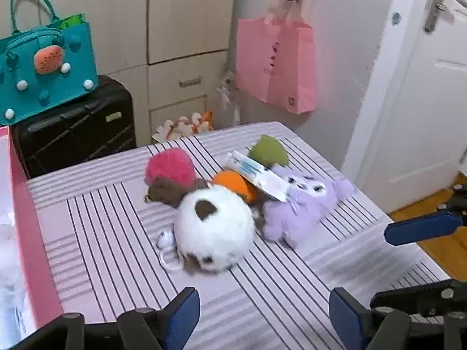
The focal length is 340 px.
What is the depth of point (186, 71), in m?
1.125
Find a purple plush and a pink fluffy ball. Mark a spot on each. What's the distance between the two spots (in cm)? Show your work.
Purple plush: pixel (302, 209), depth ≈ 33.6 cm
Pink fluffy ball: pixel (169, 168), depth ≈ 35.1 cm
Offset in the image plane ≈ 14.8 cm
Depth offset = 35.1 − 33.6 = 1.5 cm
Total distance = √(offset in the image plane² + depth offset²) = √(14.8² + 1.5²) = 14.9 cm
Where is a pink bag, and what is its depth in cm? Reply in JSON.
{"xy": [278, 61], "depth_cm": 90.6}
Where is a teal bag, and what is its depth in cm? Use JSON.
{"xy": [38, 70], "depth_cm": 58.7}
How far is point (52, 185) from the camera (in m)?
0.351
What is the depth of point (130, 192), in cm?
36.3
